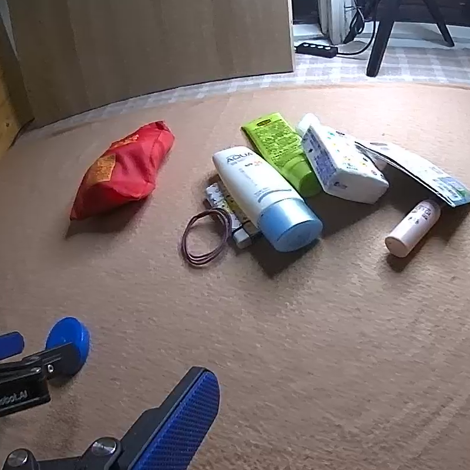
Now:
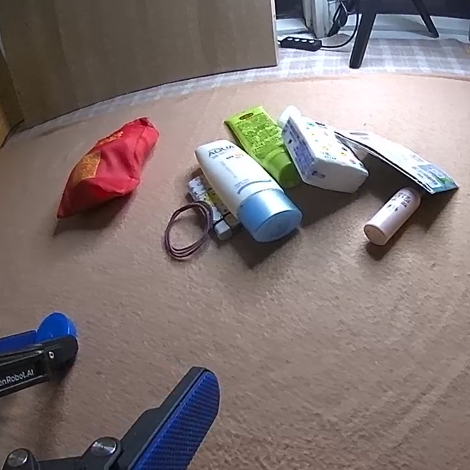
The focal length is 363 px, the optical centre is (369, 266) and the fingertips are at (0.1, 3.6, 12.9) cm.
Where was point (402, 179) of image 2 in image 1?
[423, 191]
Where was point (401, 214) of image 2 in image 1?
[421, 226]
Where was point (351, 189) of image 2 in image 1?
[372, 200]
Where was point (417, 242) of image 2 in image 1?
[437, 255]
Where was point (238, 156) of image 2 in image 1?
[257, 164]
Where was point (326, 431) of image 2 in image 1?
[347, 442]
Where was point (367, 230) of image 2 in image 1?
[388, 242]
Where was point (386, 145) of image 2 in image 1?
[406, 156]
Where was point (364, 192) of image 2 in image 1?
[384, 204]
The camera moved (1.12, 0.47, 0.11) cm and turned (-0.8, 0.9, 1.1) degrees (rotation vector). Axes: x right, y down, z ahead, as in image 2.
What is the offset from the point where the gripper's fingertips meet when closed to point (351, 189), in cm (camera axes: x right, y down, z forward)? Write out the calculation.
Match in image 1: (372, 200)
Lens distortion: small
Corrected for the turn = (372, 200) rotated by (0.8, -0.9, -1.1) degrees = (365, 195)
Disparity in x = 365 - 351 = 14 px
Pixels from centre = 365 - 369 = -4 px
Depth = (focal length * move right - pixels from centre * move ahead) / disparity = (363 * 1.12 - (-4) * 0.11) / 14 = (406.56 - (-0.44)) / 14 = 407 / 14 = 29.1 cm
Right of the camera = (x - centre x) * depth / focal length = (351 - 369) * 29.1 / 363 = -1.4 cm
Down from the camera = (y - centre y) * depth / focal length = (189 - 266) * 29.1 / 363 = -6.2 cm
From the fingertips = (right, down, depth) - fingertips = (-1.4, -6.2, 29.1) - (0.1, 3.6, 12.9) = (-1.5, -9.8, 16.2) cm
Between the fingers? no
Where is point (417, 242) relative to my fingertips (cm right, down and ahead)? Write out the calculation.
Match in image 1: (437, 255)
Lens distortion: small
Corrected for the turn = (437, 255) rotated by (0.8, -0.9, -1.1) degrees = (431, 249)
Disparity in x = 431 - 417 = 14 px
Pixels from centre = 431 - 369 = 62 px
Depth = (focal length * move right - pixels from centre * move ahead) / disparity = (363 * 1.12 - 62 * 0.11) / 14 = (406.56 - 6.82) / 14 = 399.74 / 14 = 28.6 cm
Right of the camera = (x - centre x) * depth / focal length = (417 - 369) * 28.6 / 363 = 3.8 cm
Down from the camera = (y - centre y) * depth / focal length = (242 - 266) * 28.6 / 363 = -1.9 cm
From the fingertips = (right, down, depth) - fingertips = (3.8, -1.9, 28.6) - (0.1, 3.6, 12.9) = (3.7, -5.5, 15.7) cm
Between the fingers? no
